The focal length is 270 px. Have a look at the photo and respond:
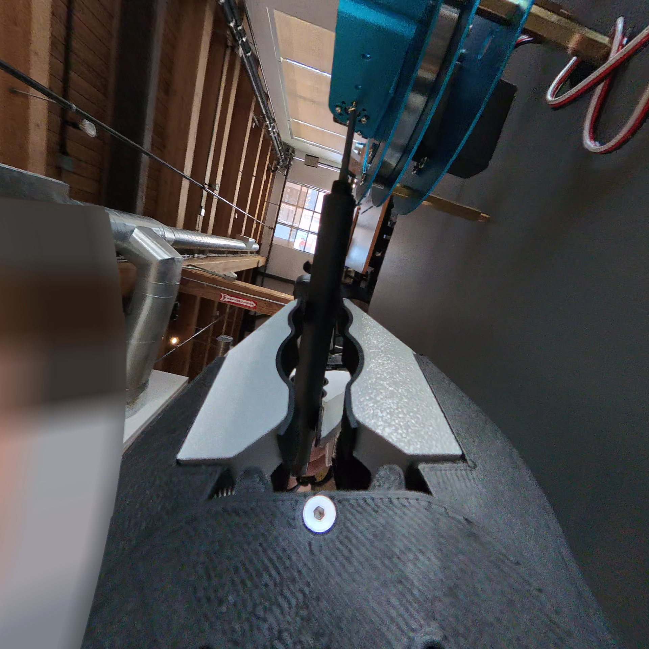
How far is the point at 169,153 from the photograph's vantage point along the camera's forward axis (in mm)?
3684

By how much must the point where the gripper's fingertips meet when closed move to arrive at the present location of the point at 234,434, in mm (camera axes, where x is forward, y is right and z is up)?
(-84, -21, -41)

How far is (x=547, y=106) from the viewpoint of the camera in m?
0.13

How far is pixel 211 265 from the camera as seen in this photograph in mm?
4638

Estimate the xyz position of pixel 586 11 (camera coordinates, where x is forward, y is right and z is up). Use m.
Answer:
(0.124, 0.119, 0.142)

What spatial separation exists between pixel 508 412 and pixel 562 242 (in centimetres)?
7.0

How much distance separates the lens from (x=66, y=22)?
2.11 metres

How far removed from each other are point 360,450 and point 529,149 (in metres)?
0.17

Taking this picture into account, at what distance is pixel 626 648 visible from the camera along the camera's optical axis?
0.06 metres

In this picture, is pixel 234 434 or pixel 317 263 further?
pixel 317 263

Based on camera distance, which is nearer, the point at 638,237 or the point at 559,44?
the point at 638,237

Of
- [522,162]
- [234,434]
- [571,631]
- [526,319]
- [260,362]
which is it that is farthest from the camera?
[522,162]

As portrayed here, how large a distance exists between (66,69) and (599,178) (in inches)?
141.18

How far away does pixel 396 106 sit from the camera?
10.8 cm

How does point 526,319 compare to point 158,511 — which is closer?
point 158,511

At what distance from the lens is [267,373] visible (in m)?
0.09

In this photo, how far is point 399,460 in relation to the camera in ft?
0.21

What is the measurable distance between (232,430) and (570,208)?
145 mm

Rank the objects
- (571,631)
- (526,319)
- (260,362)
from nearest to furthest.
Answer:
(571,631) < (260,362) < (526,319)

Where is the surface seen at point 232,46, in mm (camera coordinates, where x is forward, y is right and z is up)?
(4176, -1413, 4264)

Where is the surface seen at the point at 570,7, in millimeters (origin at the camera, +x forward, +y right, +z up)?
(136, 123, 158)

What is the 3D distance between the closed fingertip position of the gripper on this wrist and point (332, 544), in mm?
118

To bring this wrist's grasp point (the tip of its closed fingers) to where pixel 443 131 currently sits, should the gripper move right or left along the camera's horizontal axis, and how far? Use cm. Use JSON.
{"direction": "right", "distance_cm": 5.7}

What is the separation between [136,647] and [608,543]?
4.08 inches

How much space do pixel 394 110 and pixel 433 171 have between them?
0.109 feet

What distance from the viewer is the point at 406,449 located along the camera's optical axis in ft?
0.21

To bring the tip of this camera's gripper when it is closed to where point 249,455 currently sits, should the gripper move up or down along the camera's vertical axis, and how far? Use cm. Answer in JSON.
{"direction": "down", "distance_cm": 4.4}
